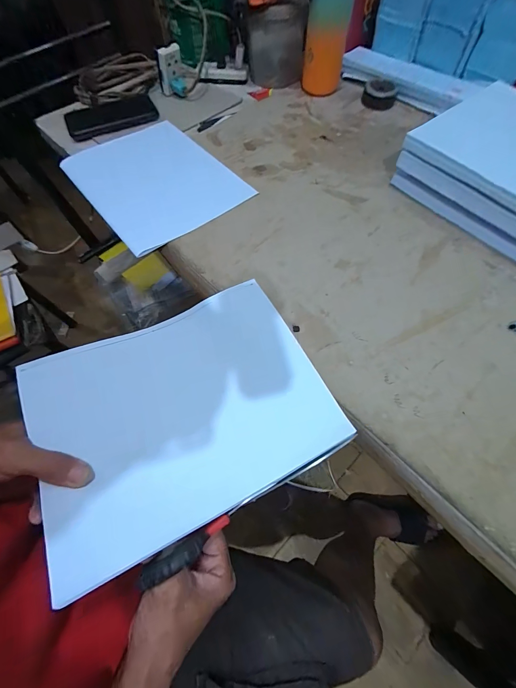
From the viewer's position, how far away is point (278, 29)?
528 mm

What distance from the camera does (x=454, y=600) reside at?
2.613 feet

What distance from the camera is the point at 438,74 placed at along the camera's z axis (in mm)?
539

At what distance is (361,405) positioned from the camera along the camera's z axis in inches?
12.59

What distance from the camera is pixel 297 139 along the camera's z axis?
0.52m

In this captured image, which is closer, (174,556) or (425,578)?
(174,556)

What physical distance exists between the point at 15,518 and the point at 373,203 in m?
0.57

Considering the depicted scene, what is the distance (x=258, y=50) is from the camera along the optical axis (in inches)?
22.40

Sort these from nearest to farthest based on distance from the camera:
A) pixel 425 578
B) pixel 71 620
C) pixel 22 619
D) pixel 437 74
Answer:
pixel 22 619 → pixel 71 620 → pixel 437 74 → pixel 425 578

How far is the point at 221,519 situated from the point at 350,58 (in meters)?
0.82

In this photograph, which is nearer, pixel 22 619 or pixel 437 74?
pixel 22 619

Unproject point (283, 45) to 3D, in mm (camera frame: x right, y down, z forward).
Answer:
(46, -546, 545)

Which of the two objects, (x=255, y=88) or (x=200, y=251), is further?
(x=255, y=88)

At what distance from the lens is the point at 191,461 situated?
0.948 feet

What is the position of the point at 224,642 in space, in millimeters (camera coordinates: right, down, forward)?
(-44, 389, 389)

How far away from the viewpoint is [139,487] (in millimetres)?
270

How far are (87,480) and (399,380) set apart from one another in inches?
12.81

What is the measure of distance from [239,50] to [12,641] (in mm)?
848

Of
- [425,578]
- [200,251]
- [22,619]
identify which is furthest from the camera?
[425,578]

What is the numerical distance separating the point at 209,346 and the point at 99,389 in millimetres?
123

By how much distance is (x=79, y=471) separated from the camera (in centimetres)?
26.4

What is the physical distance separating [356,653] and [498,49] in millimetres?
944

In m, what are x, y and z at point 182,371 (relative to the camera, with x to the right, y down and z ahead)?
(-0.084, 0.030, 0.331)
